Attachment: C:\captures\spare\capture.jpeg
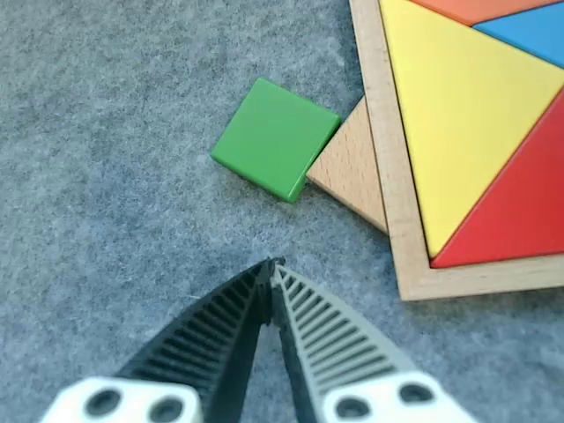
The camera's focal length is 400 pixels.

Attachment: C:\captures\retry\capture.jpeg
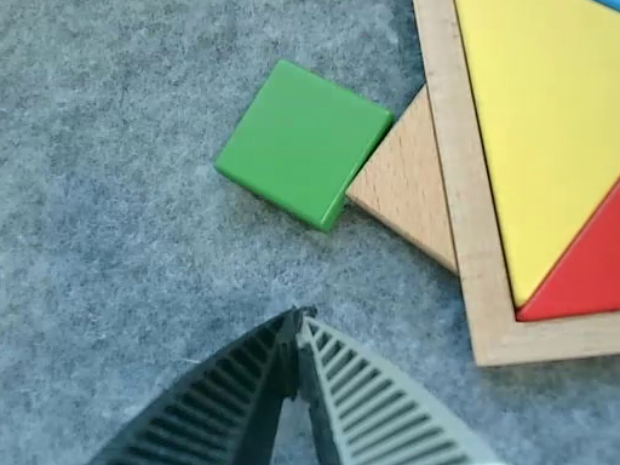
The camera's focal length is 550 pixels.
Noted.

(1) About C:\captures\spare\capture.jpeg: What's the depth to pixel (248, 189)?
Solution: approximately 6.2 inches
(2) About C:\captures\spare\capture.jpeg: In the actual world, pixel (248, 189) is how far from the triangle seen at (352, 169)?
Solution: approximately 1.7 inches
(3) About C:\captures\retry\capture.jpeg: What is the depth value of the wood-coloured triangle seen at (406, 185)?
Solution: approximately 5.4 inches
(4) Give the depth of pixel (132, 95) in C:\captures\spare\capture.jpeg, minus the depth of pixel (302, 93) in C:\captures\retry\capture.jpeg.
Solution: 1.2 inches
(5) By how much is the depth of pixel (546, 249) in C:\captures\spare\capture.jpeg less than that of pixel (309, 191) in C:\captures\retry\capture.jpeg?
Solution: 1.1 inches
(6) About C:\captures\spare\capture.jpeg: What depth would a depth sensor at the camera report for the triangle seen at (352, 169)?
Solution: approximately 5.4 inches
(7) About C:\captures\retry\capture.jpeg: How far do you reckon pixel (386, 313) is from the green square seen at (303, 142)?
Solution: approximately 2.0 inches
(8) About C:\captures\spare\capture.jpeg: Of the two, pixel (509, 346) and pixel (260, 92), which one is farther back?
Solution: pixel (260, 92)
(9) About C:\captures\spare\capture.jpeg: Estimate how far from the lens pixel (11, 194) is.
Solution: approximately 7.4 inches
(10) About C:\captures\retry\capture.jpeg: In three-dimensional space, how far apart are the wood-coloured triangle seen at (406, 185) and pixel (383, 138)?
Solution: approximately 0.6 inches
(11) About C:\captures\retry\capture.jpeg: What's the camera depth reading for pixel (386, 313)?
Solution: approximately 5.6 inches
